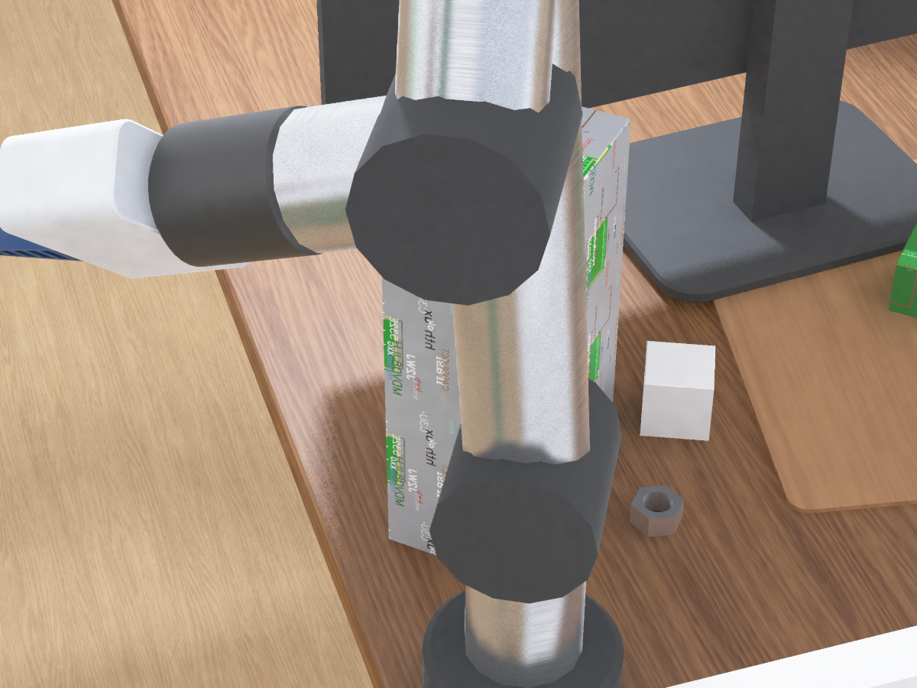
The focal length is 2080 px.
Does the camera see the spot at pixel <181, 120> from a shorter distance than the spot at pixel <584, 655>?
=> Nope.
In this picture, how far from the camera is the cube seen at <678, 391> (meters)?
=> 1.17 m.
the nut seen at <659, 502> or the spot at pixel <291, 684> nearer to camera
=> The nut seen at <659, 502>.
